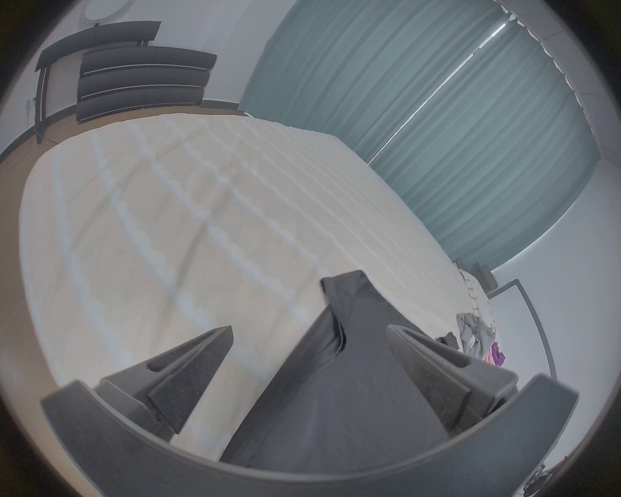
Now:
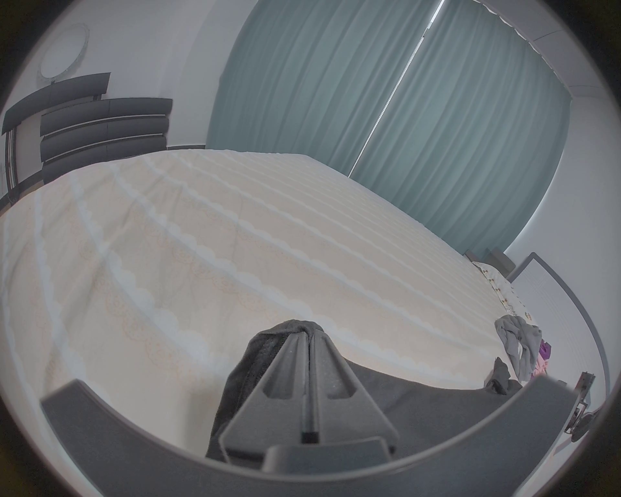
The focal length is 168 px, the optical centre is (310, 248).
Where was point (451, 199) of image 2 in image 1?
[455, 209]
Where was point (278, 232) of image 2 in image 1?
[319, 197]
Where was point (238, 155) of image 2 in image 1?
[285, 129]
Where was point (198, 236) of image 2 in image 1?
[279, 188]
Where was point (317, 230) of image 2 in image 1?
[341, 202]
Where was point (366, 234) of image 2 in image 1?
[372, 214]
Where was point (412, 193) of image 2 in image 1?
[421, 193]
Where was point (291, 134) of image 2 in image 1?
[325, 113]
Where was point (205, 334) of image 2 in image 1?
[291, 234]
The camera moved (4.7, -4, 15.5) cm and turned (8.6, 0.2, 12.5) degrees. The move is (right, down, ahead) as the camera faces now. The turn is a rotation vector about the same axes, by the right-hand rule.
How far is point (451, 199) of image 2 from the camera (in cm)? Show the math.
Match in image 1: (455, 209)
Lens distortion: too large to triangulate
Estimated depth ≈ 108.4 cm
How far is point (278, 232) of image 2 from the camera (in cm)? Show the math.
Match in image 1: (319, 197)
Lens distortion: small
With the camera's turn undone = (319, 197) rotated by (-8.6, -0.2, -12.5) degrees = (310, 223)
Parallax in x = 310 - 278 = 32 px
Pixels from centre = 310 - 310 = 0 px
Depth = (focal length * move right - pixels from centre * move ahead) / parallax = (168 * 4.7 - 0 * 15.5) / 32 = (789.6 - 0) / 32 = 789.6 / 32 = 24.7 cm
